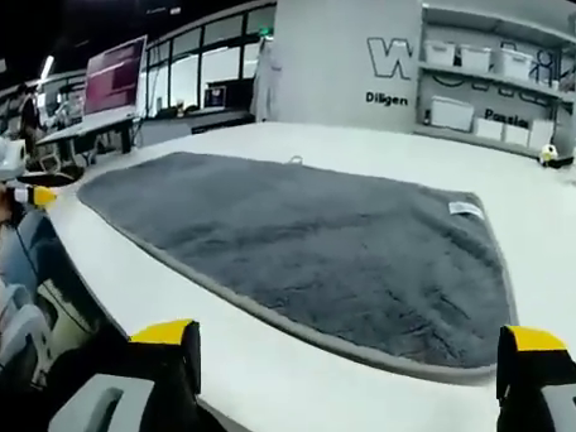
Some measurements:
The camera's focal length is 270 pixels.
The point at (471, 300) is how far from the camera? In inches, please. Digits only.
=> 6.2
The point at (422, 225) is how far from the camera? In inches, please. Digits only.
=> 10.6
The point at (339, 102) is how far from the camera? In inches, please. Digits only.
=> 108.5
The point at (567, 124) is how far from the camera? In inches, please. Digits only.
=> 56.4
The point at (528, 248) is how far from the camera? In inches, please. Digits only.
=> 8.3
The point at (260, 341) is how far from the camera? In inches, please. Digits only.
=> 6.1
